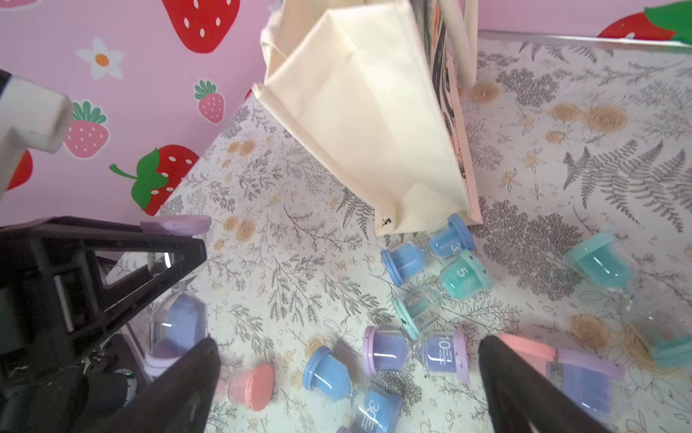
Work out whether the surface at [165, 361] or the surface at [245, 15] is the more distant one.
The surface at [245, 15].
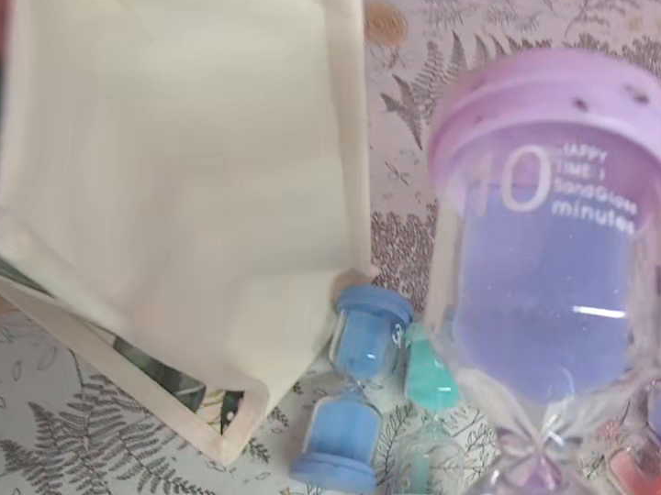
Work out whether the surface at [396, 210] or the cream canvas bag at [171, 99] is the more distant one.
The surface at [396, 210].
